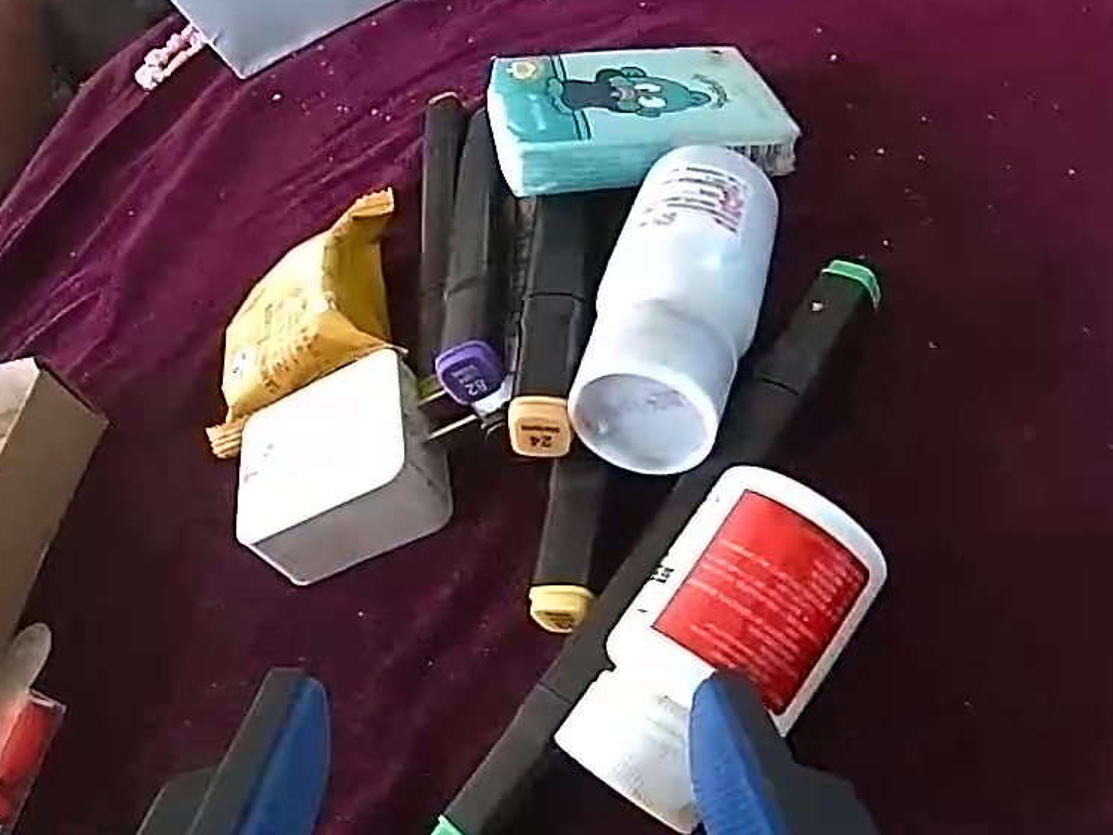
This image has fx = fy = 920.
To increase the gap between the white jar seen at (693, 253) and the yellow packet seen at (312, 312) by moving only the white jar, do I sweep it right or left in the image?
right
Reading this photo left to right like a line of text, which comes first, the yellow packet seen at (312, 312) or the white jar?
the yellow packet
